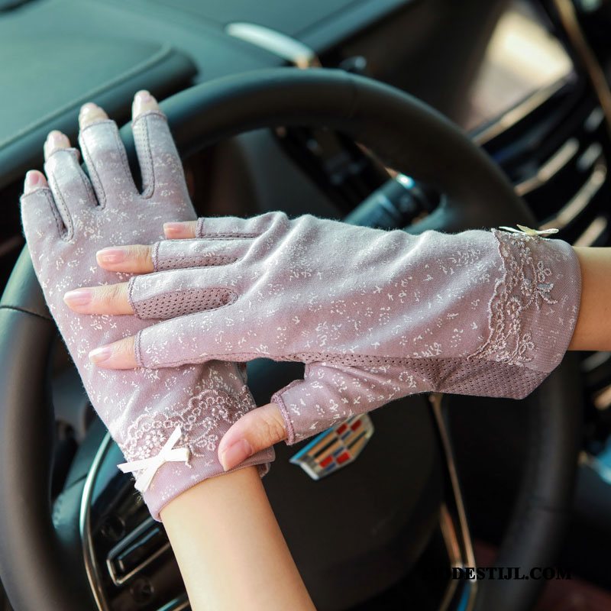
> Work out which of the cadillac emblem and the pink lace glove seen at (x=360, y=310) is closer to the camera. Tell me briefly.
The pink lace glove is in front.
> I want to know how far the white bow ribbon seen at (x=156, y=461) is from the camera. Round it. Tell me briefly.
52cm, roughly.
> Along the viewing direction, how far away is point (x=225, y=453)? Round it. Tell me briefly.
I'd estimate 52cm.
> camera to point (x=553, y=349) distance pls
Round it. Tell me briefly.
The depth is 57cm.
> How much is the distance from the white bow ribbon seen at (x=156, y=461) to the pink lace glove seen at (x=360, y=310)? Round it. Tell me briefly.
It comes to 12cm.
